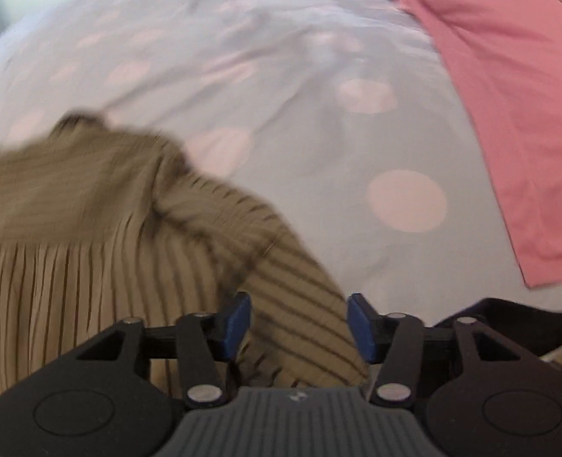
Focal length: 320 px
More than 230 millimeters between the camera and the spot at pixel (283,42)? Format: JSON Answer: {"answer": true}
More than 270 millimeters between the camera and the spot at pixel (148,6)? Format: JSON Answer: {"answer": true}
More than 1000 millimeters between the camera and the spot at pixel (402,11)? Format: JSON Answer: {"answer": false}
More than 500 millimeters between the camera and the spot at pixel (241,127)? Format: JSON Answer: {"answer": false}
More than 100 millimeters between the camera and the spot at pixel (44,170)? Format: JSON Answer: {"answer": true}
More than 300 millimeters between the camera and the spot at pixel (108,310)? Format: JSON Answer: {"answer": false}
